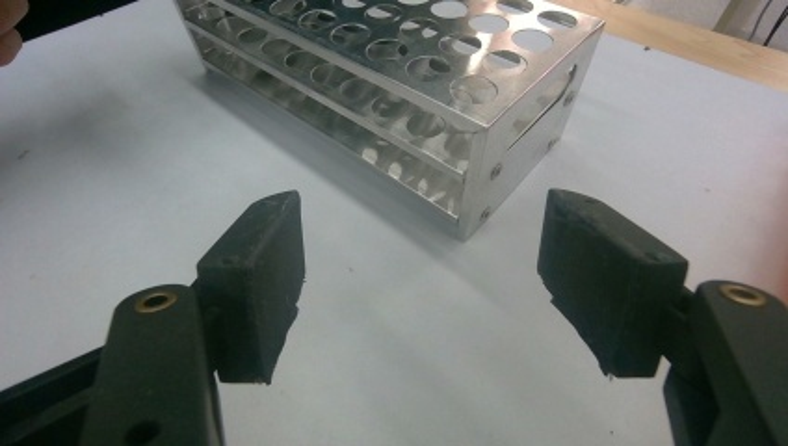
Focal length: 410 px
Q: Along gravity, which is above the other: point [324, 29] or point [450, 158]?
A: point [324, 29]
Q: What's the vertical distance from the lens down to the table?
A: 172 mm
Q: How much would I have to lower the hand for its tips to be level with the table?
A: 78 mm
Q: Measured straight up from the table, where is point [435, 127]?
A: 46 mm
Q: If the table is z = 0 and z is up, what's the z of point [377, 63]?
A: 73 mm
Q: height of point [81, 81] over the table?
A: 0 mm
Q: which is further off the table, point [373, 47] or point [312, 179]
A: point [373, 47]
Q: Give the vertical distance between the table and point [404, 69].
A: 74 mm
